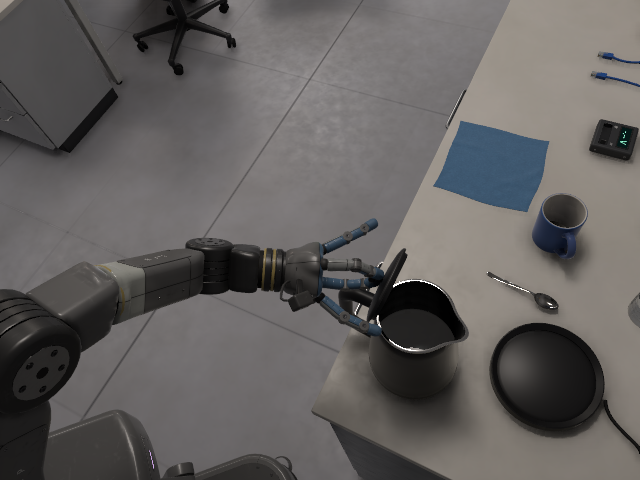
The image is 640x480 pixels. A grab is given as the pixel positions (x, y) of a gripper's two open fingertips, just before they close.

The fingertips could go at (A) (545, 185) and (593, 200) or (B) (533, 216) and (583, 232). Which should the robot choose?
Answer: B

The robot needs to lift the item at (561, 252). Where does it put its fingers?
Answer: [[533, 217], [583, 232]]

